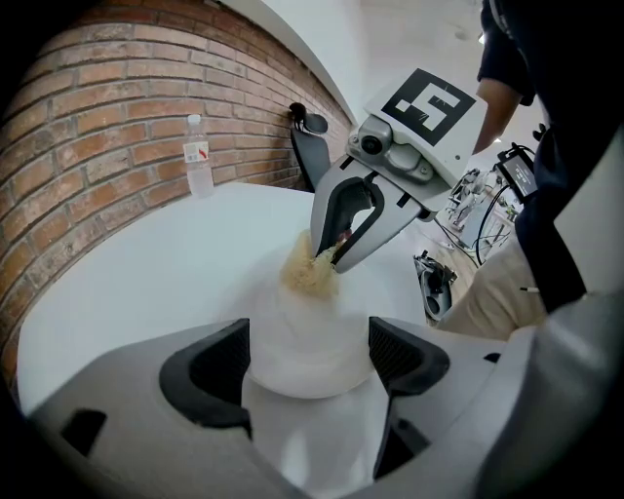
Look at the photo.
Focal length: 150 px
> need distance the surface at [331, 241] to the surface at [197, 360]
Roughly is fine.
As the crow flies, the surface at [331, 241] to the surface at [197, 360] is 13 cm.
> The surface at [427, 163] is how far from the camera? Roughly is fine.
Along the camera's viewing axis, the surface at [427, 163] is 9 cm out.
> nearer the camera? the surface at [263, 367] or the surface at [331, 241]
Comparing how far the surface at [263, 367] and the surface at [331, 241] are from the camera, the nearer is the surface at [263, 367].
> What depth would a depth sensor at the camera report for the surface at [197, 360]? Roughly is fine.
The photo places the surface at [197, 360] at a depth of 4 cm.
